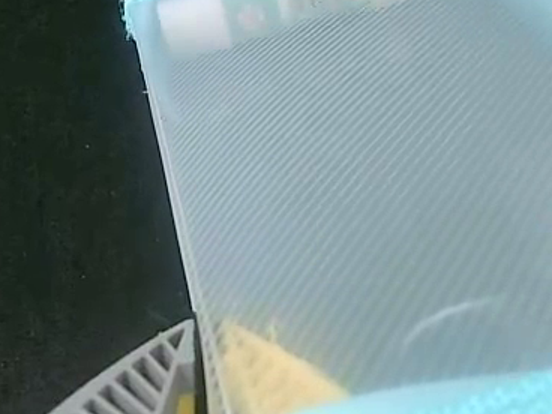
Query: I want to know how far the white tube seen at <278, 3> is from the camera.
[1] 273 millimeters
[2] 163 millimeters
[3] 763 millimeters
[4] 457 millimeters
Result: 1
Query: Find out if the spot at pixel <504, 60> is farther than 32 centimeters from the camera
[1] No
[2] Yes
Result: 1
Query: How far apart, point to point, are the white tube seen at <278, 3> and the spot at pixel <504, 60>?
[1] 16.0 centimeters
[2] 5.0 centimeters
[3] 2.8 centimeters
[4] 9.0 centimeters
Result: 4
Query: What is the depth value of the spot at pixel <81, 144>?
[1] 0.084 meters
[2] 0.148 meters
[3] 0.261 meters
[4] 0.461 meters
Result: 3
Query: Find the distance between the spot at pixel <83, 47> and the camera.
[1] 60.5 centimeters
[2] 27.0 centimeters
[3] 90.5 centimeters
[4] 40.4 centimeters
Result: 2
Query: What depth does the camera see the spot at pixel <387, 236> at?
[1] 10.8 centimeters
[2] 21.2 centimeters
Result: 2
